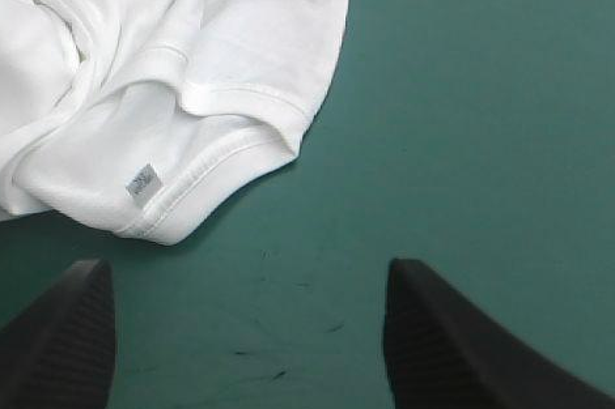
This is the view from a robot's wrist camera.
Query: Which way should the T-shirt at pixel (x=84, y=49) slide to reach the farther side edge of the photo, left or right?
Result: right
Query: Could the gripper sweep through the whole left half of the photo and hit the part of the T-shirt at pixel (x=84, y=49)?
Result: yes
